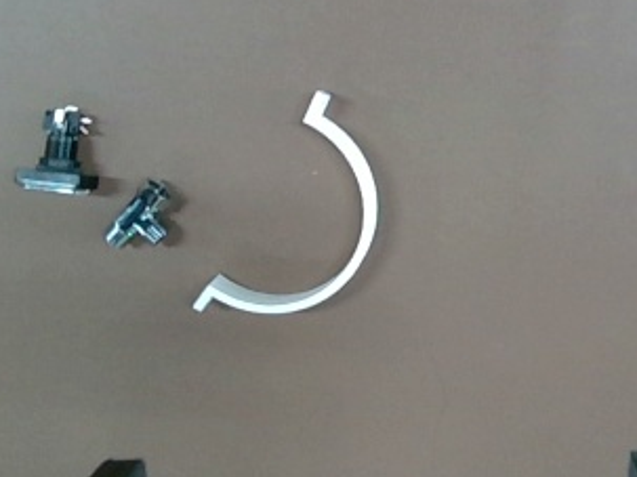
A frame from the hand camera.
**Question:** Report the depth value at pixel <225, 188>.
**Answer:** I'd estimate 649 mm.

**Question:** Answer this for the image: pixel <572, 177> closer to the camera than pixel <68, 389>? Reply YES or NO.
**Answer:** YES.

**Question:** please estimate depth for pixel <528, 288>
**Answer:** 620 mm or so.

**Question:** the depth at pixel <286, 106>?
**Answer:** It's 627 mm away.

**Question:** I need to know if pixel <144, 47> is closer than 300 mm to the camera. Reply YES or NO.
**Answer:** NO.

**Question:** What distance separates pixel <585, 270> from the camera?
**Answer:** About 609 mm from the camera.

